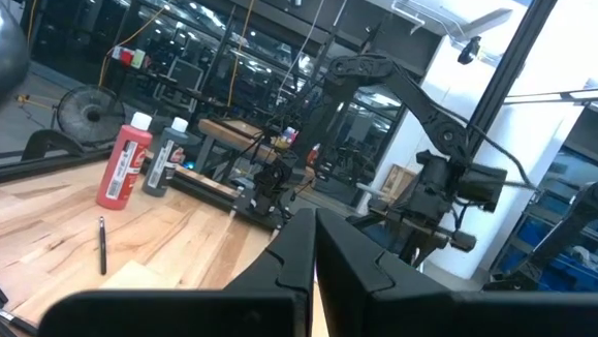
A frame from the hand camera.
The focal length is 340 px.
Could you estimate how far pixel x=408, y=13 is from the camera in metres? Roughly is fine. Its depth is about 4.0 metres.
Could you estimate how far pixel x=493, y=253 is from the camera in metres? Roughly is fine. Its depth is about 3.8 metres.
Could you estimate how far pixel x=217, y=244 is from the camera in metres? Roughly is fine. Its depth is about 0.6 metres.
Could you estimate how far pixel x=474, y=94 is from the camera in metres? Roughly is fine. Its depth is about 4.0 metres.
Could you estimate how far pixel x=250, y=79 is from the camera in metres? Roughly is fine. Its depth is about 4.1 metres.
